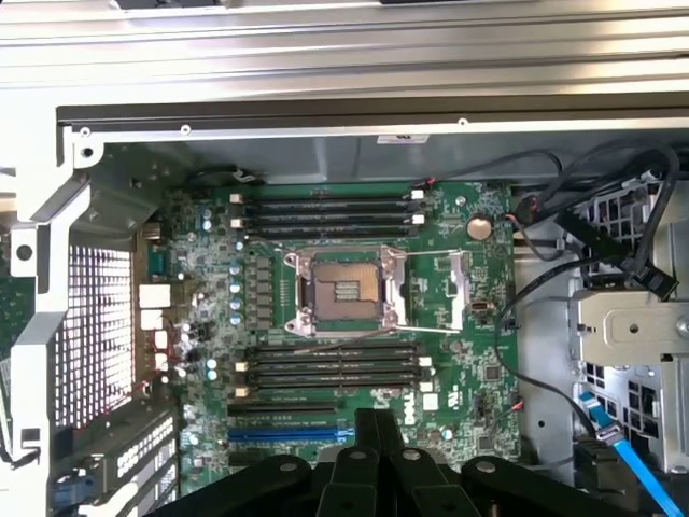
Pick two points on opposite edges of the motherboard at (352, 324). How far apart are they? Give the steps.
Physical size: about 27.7 cm
Edge pixels: (169, 342), (498, 311)
Apparent size = sqrt((498 - 169)^2 + (342 - 311)^2) = 330 px
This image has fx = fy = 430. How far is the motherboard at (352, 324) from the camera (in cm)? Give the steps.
Depth = focal length * physical size / apparent size = 430 * 27.7 / 330 = 36.1 cm
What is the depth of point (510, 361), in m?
0.36
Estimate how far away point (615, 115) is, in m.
0.21
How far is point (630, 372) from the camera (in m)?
0.30
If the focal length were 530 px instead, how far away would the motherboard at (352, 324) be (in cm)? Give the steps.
Depth = focal length * physical size / apparent size = 530 * 27.7 / 330 = 44.5 cm
